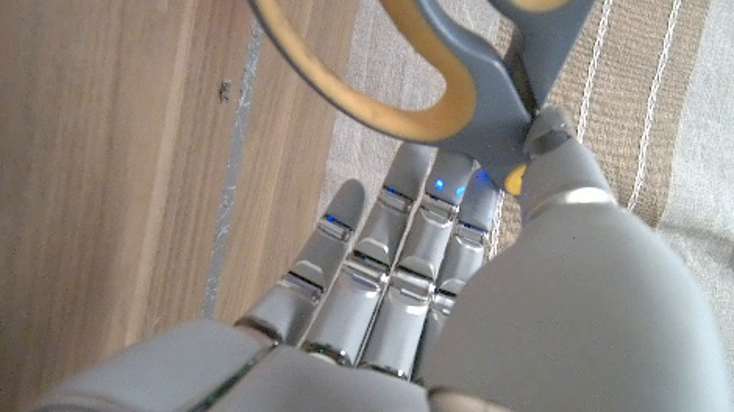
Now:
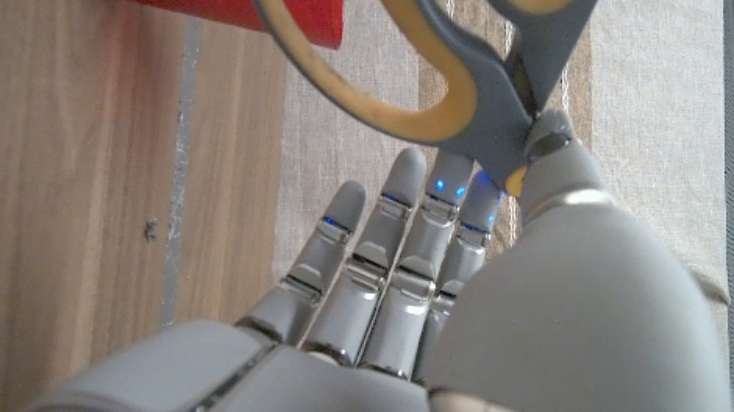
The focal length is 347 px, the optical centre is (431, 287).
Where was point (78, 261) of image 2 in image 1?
[164, 106]
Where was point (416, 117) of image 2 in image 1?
moved
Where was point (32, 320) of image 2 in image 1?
[126, 148]
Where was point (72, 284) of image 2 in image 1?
[158, 126]
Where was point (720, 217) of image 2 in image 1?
out of view
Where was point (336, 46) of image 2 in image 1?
out of view
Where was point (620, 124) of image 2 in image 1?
[725, 80]
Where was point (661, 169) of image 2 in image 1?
out of view
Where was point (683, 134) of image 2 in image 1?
out of view
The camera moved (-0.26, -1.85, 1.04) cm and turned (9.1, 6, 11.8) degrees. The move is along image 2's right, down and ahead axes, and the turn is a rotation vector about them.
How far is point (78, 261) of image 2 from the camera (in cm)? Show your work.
In image 1: (164, 106)
Lens distortion: small, but non-square pixels can throw off triangulation
Depth by eye ≈ 19.3 cm
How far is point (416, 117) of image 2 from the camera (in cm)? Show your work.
In image 1: it moved, so can't triangulate
Depth by eye ≈ 10.6 cm
